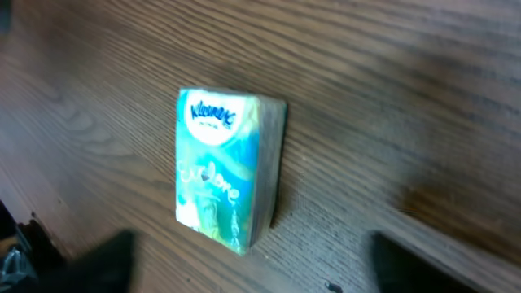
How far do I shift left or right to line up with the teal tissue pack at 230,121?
Left: 0.5 inches.
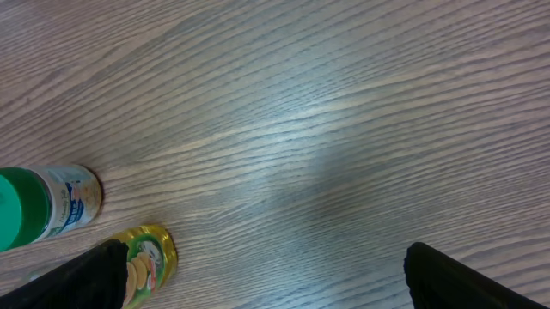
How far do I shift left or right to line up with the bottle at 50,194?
Left: 7.3 inches.
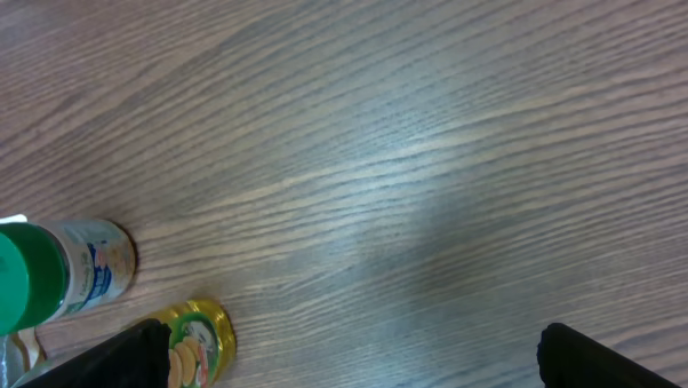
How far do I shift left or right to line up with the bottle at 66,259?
Left: 7.3 inches.
